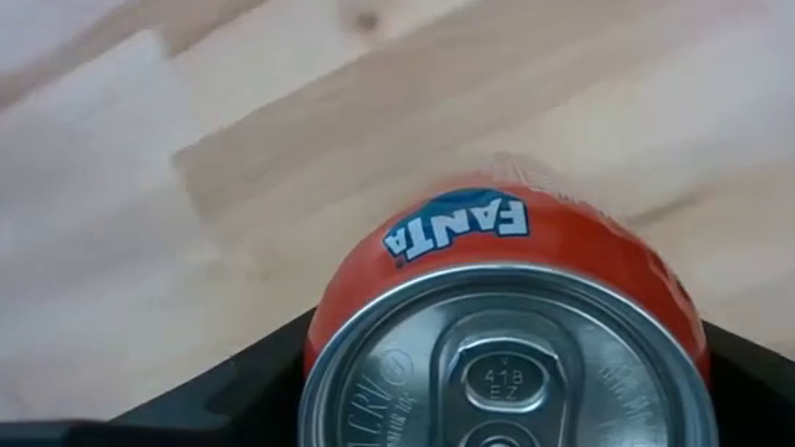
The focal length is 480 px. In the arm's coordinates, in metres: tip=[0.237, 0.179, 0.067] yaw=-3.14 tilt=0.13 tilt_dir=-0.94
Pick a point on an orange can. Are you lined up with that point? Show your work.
Orange can: pixel (505, 365)
Going straight down, the gripper lands at: (501, 324)
Error right in the image ≈ -0.001 m
Error up in the image ≈ 0.012 m, after correcting for the viewing angle (in raw pixels, the point is below the landing spot)
Image right, in the arm's axes = (cos(yaw), sin(yaw)) = (cos(-3.14), sin(-3.14)) = (-1.000, -0.002)
Image up, in the arm's axes = (-sin(yaw), cos(yaw)) = (0.002, -1.000)
Move = error right × image right + error up × image up = -0.001 × (-1.000, -0.002) + 0.012 × (0.002, -1.000) = (0.001, -0.012) m
New position = tip + move = (0.237, 0.179) + (0.001, -0.012) = (0.238, 0.167) m
Distance to move = √(0.001² + (-0.012)²) = 0.012 m
Lined up (within 0.02 m)? 0.012 < 0.02, so yes
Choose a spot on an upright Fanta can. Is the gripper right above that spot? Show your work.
Upright Fanta can: pixel (500, 274)
Going straight down, the gripper lands at: (501, 324)
Error right in the image ≈ -0.002 m
Error up in the image ≈ 0.025 m
Image right, in the arm's axes = (cos(yaw), sin(yaw)) = (cos(-3.14), sin(-3.14)) = (-1.000, -0.002)
Image up, in the arm's axes = (-sin(yaw), cos(yaw)) = (0.002, -1.000)
Move = error right × image right + error up × image up = -0.002 × (-1.000, -0.002) + 0.025 × (0.002, -1.000) = (0.002, -0.025) m
New position = tip + move = (0.237, 0.179) + (0.002, -0.025) = (0.239, 0.154) m
Distance to move = √(0.002² + (-0.025)²) = 0.025 m
Lined up (within 0.02 m)? 0.025 ≥ 0.02, so no
